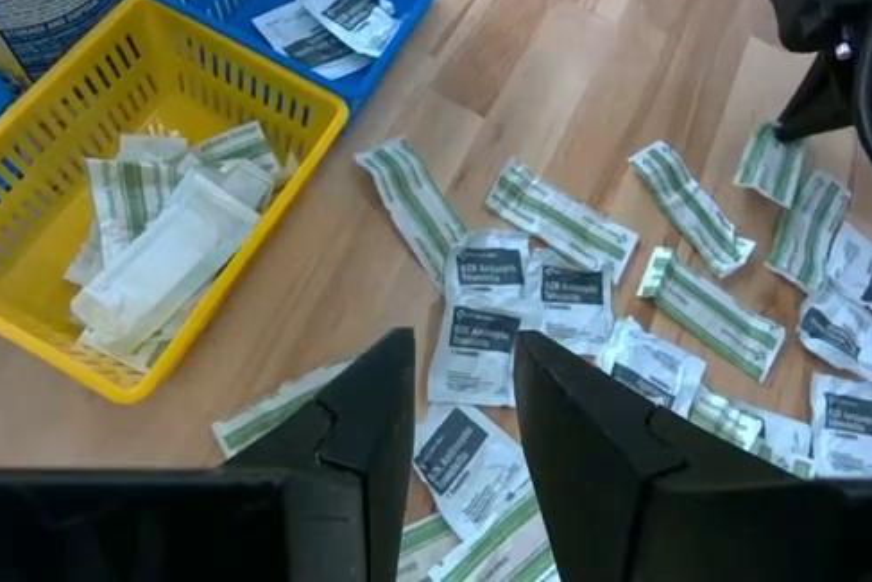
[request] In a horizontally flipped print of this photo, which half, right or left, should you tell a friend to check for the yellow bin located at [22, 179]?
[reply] right
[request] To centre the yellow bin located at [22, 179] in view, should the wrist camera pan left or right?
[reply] left
